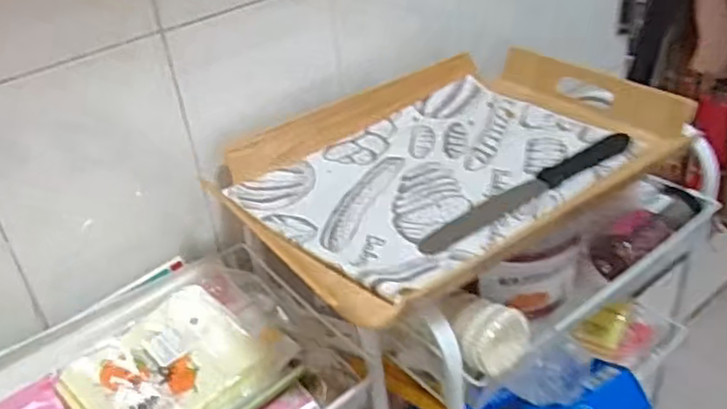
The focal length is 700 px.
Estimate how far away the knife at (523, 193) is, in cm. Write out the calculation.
Edge pixels: (418, 250), (627, 135)
Real size parallel to the image plane ≈ 22.7 cm
Size in pixels = √((627 − 418)² + (250 − 135)²) = 239 px
Depth = focal length × real size / size in pixels = 700 × 22.7 / 239 = 66.5 cm
